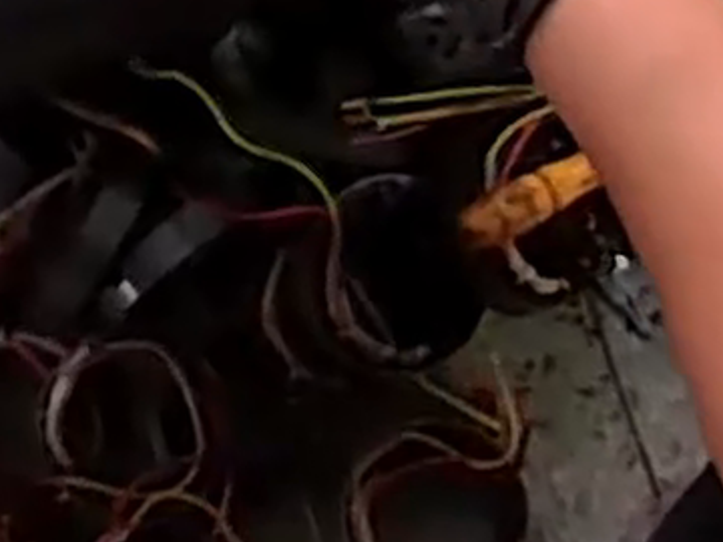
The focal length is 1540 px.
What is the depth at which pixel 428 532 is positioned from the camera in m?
0.954

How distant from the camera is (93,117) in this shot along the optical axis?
0.929 metres

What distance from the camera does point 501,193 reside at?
0.840m

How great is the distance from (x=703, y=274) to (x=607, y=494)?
1.750 feet

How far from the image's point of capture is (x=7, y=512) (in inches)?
37.54

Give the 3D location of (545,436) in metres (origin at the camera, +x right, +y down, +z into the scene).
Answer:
(0.120, 0.108, 1.000)

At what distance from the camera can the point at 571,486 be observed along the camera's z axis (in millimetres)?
990

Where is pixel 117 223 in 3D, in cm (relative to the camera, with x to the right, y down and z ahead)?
(-13.9, -2.7, 87.9)

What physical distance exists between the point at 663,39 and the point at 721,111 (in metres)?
0.028

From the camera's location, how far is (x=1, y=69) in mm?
891

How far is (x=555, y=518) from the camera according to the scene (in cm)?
99.3

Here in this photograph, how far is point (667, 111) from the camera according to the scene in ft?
1.532

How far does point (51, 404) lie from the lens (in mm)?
930

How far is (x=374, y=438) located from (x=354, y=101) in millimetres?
216

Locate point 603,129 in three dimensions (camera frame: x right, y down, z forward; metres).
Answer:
(0.075, -0.044, 0.481)
